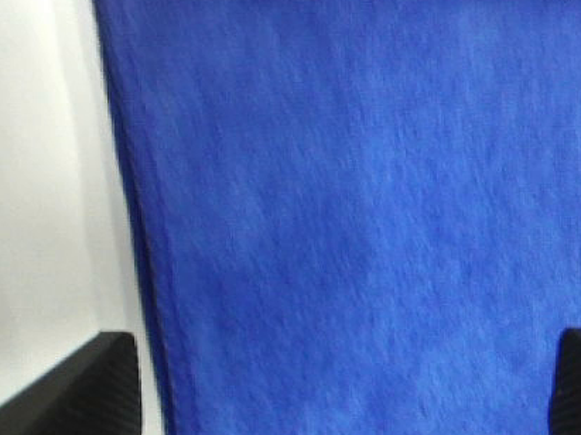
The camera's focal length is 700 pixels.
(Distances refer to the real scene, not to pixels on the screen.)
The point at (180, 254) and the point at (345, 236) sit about 4.8 cm from each other.
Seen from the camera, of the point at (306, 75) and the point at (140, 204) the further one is the point at (306, 75).
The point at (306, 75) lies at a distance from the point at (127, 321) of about 7.5 cm.
